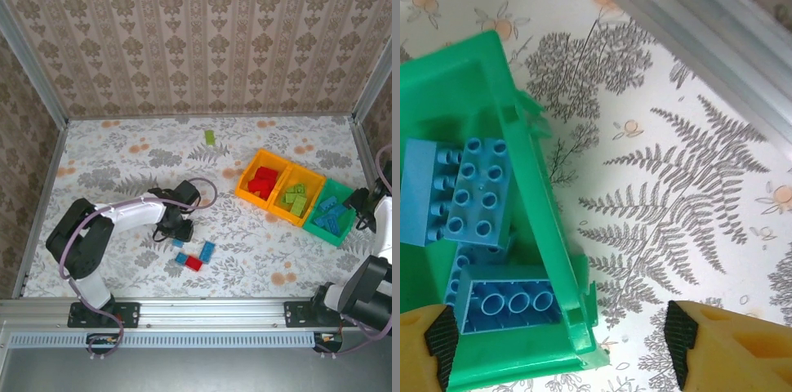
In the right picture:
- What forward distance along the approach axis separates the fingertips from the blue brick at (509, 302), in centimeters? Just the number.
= 6.7
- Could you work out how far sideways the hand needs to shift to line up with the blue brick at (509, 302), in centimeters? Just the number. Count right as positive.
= -2.7
